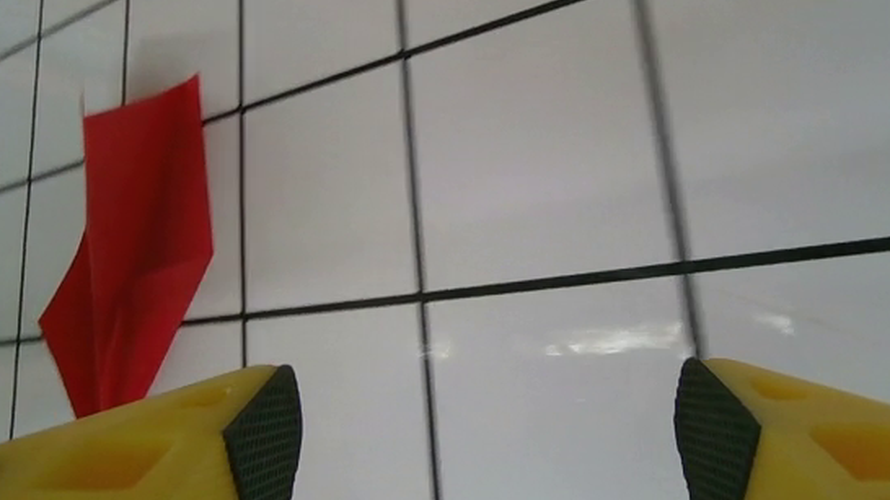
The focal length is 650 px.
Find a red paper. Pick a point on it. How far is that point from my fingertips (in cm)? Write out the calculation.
Where the fingertips would meet: pixel (488, 395), depth ≈ 9.3 cm
Red paper: pixel (113, 315), depth ≈ 30.7 cm
Ahead = object depth - fingertip depth = 30.7 - 9.3 = 21.4 cm
Right of the fingertips ≈ -17.5 cm
Down from the fingertips ≈ 4.1 cm
Total distance = √(ahead² + right² + down²) = √(21.4² + (-17.5)² + 4.1²) = 27.9 cm
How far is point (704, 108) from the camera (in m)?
0.205
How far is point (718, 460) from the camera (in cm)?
7.8
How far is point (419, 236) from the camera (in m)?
0.253
